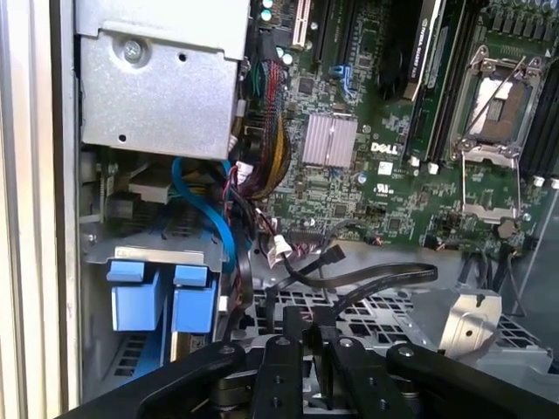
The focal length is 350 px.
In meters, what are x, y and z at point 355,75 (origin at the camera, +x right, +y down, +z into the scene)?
(0.064, -0.117, 0.291)

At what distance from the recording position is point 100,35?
0.135 meters

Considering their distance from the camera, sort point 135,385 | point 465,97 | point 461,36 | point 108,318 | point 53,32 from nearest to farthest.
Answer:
point 135,385
point 53,32
point 108,318
point 461,36
point 465,97

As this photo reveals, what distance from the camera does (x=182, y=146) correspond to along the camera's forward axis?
15.1 centimetres

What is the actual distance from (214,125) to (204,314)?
102 mm

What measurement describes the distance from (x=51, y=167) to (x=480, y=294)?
1.246 ft

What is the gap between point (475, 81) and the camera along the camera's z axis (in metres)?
0.307

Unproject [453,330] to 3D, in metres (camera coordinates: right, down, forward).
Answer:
(0.144, 0.097, 0.283)

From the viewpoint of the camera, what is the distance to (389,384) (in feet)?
0.284

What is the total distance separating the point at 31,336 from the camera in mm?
341

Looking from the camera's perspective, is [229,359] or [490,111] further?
[490,111]

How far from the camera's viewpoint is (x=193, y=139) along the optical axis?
151mm

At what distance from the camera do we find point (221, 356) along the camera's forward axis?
10.6 centimetres

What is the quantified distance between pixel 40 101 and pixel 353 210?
288 millimetres

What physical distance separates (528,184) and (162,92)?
1.185ft

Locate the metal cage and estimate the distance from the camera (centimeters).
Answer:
[158, 87], 14.4 centimeters

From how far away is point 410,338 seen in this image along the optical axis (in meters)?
0.299

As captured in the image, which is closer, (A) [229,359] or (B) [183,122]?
(A) [229,359]

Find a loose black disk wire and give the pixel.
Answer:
(367, 276)
